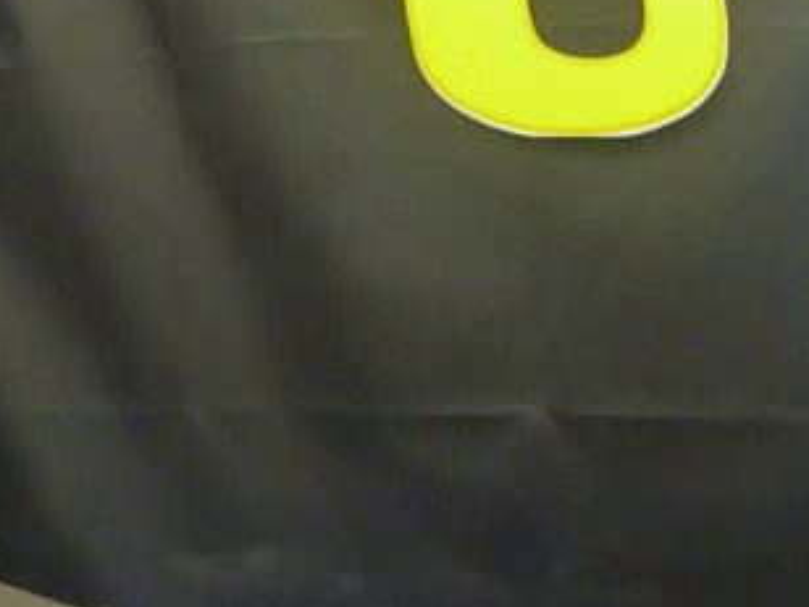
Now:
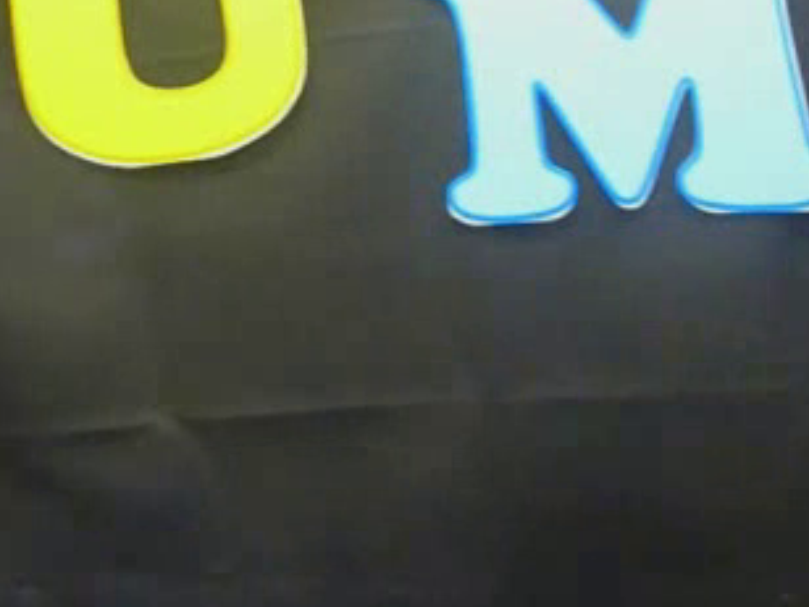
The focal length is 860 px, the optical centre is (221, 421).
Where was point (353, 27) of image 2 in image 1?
[767, 19]
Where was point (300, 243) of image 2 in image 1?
[710, 239]
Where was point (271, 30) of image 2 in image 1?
[692, 9]
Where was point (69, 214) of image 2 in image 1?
[452, 179]
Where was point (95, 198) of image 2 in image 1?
[483, 165]
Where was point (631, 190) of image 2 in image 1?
out of view
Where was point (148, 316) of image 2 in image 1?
[538, 300]
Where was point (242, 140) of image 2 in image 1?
[658, 121]
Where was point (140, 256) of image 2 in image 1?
[536, 233]
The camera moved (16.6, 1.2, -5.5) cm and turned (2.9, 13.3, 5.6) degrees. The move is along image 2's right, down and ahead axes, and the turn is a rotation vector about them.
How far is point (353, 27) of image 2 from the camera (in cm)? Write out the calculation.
In image 1: (767, 19)
Lens distortion: too large to triangulate
Depth by eye ≈ 68.6 cm
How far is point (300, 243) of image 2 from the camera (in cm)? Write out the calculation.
In image 1: (710, 239)
Lens distortion: too large to triangulate
Depth by eye ≈ 76.4 cm
